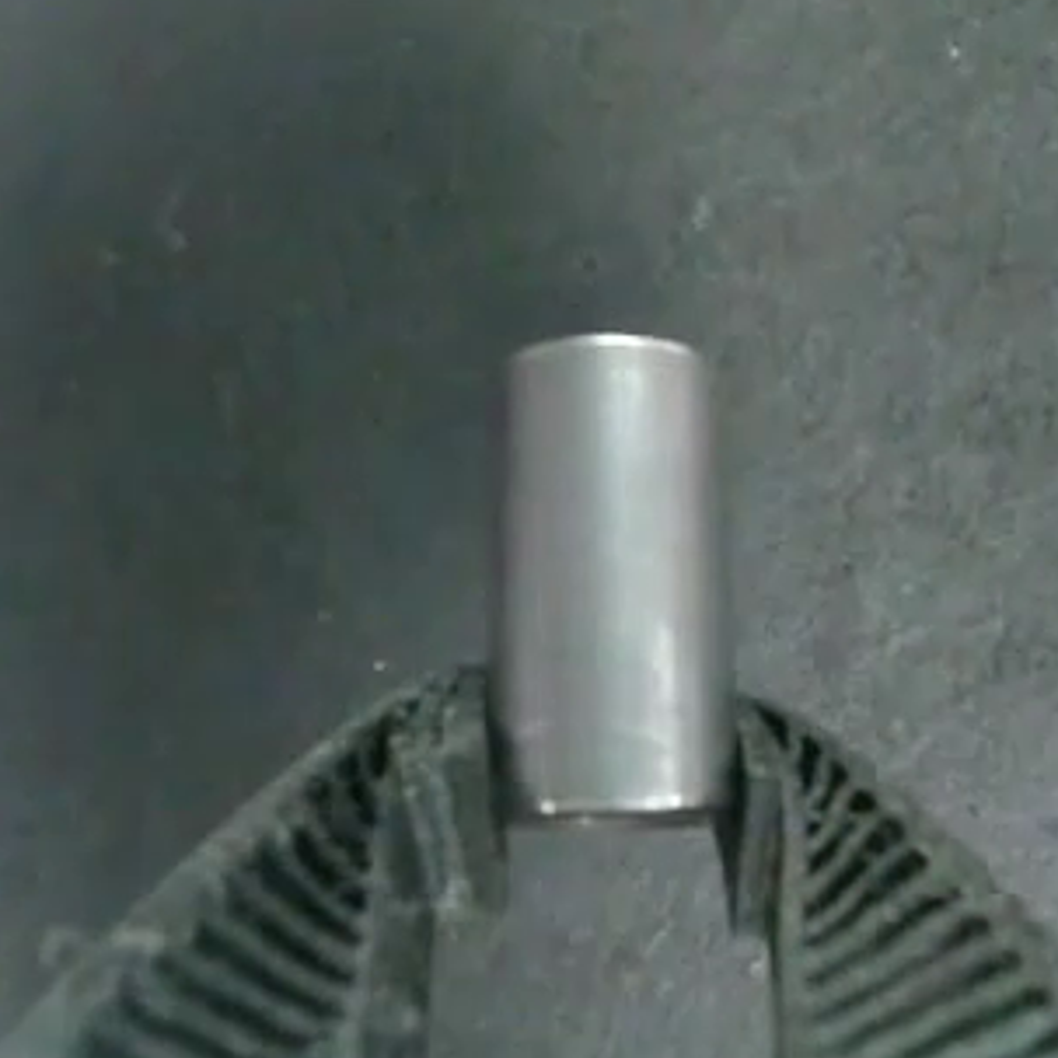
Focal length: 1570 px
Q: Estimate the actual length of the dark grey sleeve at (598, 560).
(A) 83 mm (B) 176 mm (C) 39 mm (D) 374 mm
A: (C)
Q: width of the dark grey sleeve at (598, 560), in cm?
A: 1.8 cm
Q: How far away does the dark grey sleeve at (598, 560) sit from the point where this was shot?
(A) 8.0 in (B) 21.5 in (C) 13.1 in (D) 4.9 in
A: (D)
